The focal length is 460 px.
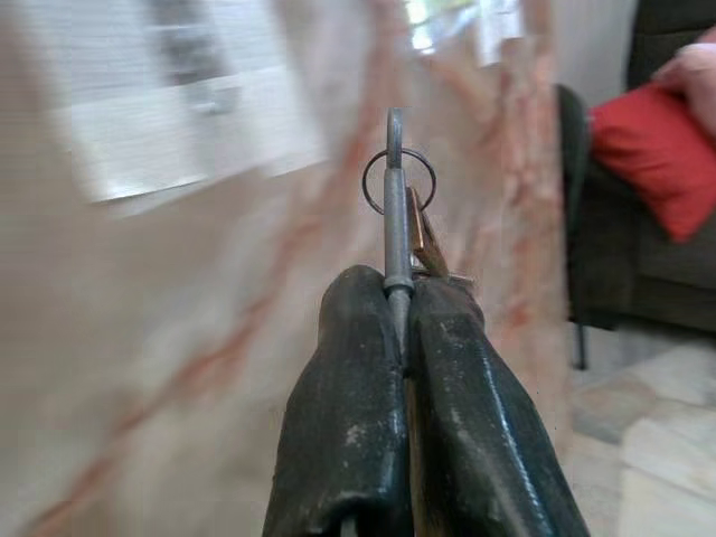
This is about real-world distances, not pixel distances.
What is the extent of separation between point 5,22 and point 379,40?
6.64 inches

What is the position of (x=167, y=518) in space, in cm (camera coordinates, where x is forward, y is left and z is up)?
(16.1, 7.0, -9.1)

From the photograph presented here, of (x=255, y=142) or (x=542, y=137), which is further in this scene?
(x=542, y=137)

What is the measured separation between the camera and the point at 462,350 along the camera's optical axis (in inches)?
2.59

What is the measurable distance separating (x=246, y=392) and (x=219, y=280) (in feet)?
0.163

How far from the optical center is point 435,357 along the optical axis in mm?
66

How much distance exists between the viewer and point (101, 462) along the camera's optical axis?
141 mm

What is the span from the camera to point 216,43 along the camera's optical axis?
0.159 meters

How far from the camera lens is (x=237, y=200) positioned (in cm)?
17.3

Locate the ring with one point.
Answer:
(433,178)

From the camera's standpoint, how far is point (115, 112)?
13.5 cm

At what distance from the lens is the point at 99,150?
0.435 feet

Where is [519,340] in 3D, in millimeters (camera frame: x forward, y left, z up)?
(475, -167, -77)

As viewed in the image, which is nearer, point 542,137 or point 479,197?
point 479,197

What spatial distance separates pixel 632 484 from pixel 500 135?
0.881 meters

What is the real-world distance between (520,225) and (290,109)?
322 millimetres

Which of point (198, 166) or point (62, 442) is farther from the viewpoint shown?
point (198, 166)

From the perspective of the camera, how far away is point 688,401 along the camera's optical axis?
105.7cm
